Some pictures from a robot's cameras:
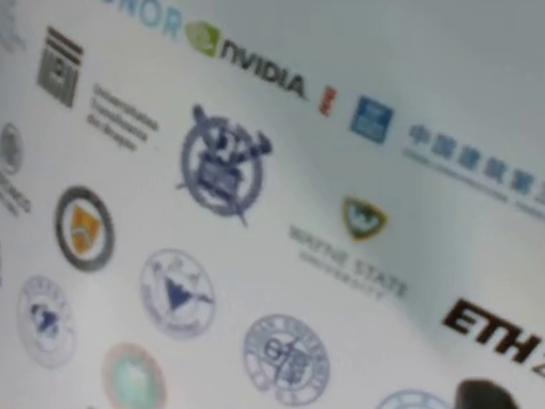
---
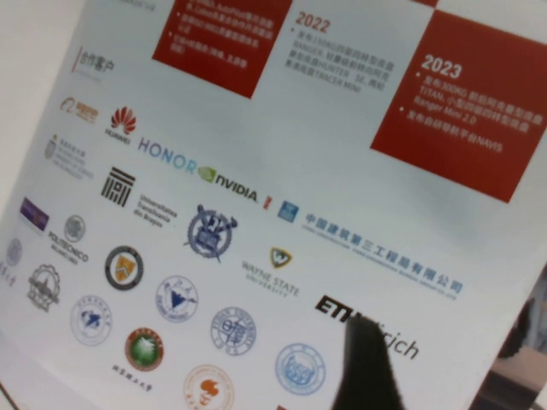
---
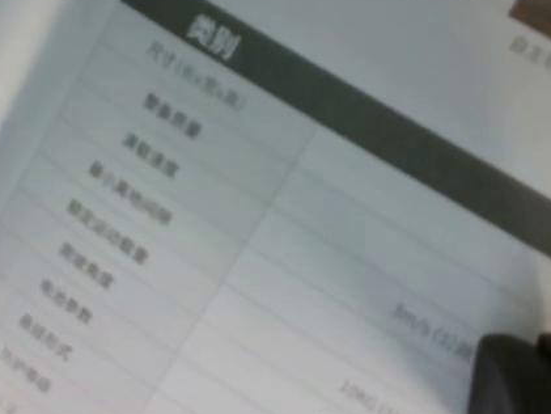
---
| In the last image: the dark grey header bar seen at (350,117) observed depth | 134 millimeters. |
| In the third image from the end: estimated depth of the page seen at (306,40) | 130 millimeters. |
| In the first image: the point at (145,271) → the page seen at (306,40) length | 53 millimeters. |
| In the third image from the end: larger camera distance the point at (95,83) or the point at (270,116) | The point at (95,83). |
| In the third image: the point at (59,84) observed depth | 151 millimeters. |
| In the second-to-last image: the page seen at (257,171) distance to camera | 168 millimeters. |
